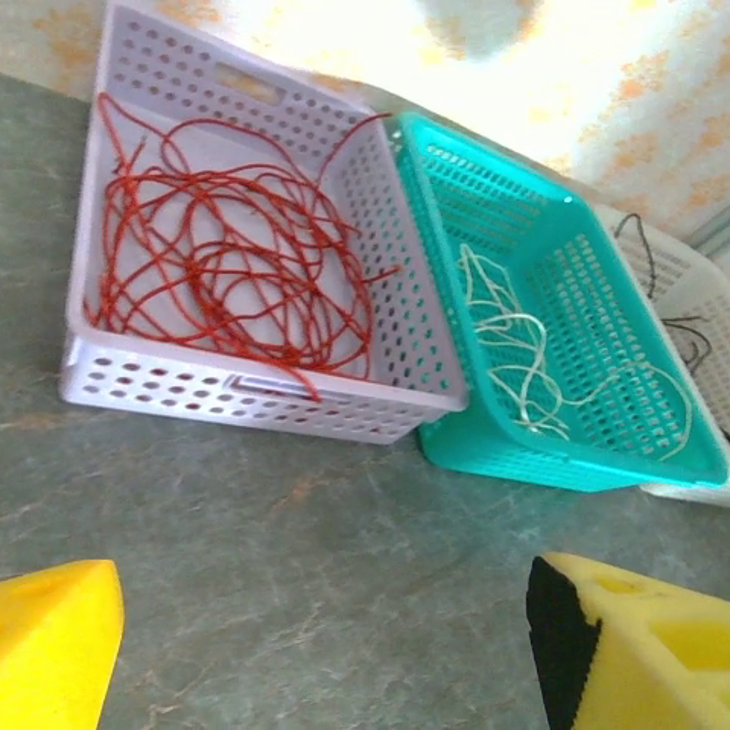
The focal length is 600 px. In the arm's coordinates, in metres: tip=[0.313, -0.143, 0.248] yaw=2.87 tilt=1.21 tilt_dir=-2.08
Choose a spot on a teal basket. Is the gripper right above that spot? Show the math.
Teal basket: at (564, 458)
Going straight down, the gripper lands: below the picture
Gap right in the picture ≈ 0.253 m
Gap up in the picture ≈ 0.164 m
Picture right, in the arm's axes = (cos(yaw), sin(yaw)) = (cos(2.87), sin(2.87)) = (-0.963, 0.268)
Picture up, in the arm's axes = (-sin(yaw), cos(yaw)) = (-0.268, -0.963)
Move = gap right × picture right + gap up × picture up = 0.253 × (-0.963, 0.268) + 0.164 × (-0.268, -0.963) = (-0.288, -0.090) m
New position = tip + move = (0.313, -0.143) + (-0.288, -0.090) = (0.025, -0.233) m
Length of the move = √((-0.288)² + (-0.090)²) = 0.302 m
Lined up (within 0.02 m)? 0.302 ≥ 0.02, so no
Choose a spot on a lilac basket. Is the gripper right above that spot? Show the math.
Lilac basket: at (262, 399)
Going straight down, the gripper lands: below the picture
Gap right in the picture ≈ 0.068 m
Gap up in the picture ≈ 0.181 m
Picture right, in the arm's axes = (cos(yaw), sin(yaw)) = (cos(2.87), sin(2.87)) = (-0.963, 0.268)
Picture up, in the arm's axes = (-sin(yaw), cos(yaw)) = (-0.268, -0.963)
Move = gap right × picture right + gap up × picture up = 0.068 × (-0.963, 0.268) + 0.181 × (-0.268, -0.963) = (-0.114, -0.156) m
New position = tip + move = (0.313, -0.143) + (-0.114, -0.156) = (0.199, -0.299) m
Length of the move = √((-0.114)² + (-0.156)²) = 0.193 m
Lined up (within 0.02 m)? 0.193 ≥ 0.02, so no
